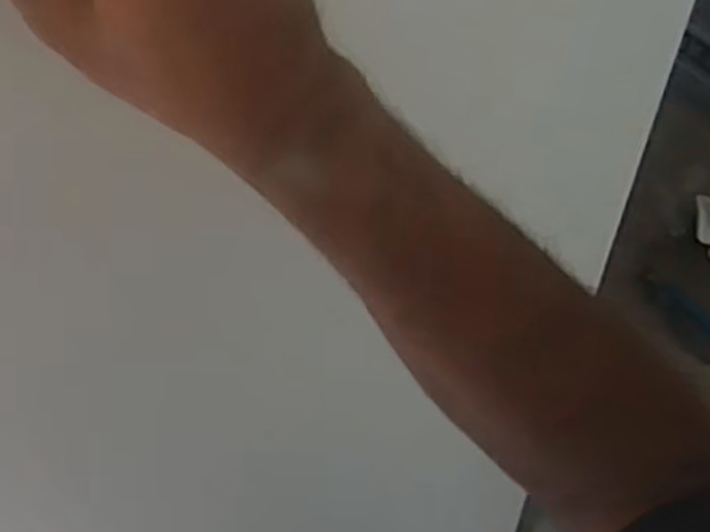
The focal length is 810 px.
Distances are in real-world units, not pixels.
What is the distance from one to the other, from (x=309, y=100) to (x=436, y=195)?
60 mm

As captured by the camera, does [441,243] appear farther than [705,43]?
No

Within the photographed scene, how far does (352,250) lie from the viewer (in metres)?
0.275

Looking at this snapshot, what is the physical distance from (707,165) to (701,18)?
0.989ft

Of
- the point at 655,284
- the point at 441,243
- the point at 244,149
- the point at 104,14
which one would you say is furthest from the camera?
the point at 655,284

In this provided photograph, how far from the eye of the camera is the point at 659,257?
107.4 cm

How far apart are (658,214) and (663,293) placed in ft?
0.390

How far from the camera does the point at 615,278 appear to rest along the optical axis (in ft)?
3.595

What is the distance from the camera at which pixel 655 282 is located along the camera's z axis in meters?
1.067

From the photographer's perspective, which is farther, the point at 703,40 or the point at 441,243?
the point at 703,40

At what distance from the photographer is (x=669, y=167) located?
1.159m

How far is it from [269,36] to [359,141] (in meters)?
0.044

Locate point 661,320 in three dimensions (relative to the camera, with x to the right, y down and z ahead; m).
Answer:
(0.396, 0.070, 1.048)

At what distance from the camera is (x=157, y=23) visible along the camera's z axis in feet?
0.736

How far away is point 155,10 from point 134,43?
1.2 centimetres

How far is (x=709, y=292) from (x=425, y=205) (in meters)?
0.888

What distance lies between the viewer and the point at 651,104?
2.141ft

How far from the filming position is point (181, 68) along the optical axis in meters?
0.234

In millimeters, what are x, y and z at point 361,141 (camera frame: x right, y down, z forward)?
(2, -40, 261)

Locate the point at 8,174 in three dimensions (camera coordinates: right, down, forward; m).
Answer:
(-0.353, -0.093, 0.833)

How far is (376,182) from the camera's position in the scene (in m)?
0.264

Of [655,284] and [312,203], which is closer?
[312,203]

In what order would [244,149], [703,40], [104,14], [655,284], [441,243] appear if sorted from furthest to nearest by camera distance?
[703,40] → [655,284] → [441,243] → [244,149] → [104,14]
